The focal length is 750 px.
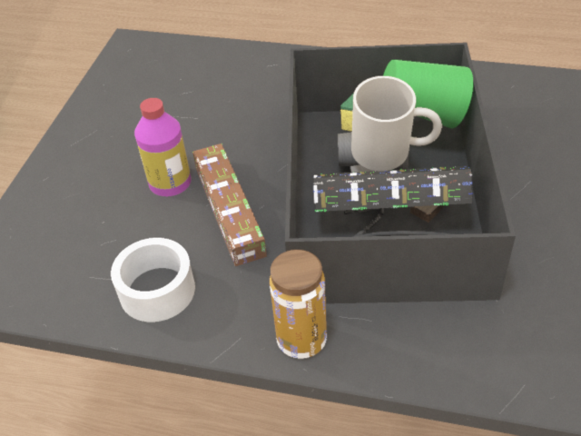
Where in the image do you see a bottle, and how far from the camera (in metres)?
(162, 150), 1.020 metres

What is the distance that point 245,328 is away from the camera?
919mm

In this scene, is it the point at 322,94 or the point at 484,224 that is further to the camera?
the point at 322,94

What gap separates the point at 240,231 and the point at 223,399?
0.85 metres

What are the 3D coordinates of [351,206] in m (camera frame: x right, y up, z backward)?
(0.078, 0.015, -0.956)

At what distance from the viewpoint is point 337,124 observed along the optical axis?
1.17 meters

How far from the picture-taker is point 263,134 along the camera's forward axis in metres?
1.17

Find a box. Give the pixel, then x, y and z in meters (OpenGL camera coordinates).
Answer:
(230, 205), at (-0.082, 0.017, -1.012)

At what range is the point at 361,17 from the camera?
2.77m

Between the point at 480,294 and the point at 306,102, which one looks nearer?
the point at 480,294

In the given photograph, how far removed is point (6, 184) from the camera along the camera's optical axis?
7.408 ft

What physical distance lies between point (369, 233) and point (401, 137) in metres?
0.14

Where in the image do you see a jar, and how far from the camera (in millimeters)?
[299, 303], 800 millimeters

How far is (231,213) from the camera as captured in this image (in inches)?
39.43

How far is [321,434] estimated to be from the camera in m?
1.65

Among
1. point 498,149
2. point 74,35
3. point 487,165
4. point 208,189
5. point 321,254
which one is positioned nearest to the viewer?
point 321,254

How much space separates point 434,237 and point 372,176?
0.14 metres

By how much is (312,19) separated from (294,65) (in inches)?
68.41

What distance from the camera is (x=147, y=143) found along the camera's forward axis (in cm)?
101.2

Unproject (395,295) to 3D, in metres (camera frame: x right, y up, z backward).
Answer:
(0.130, -0.096, -0.923)
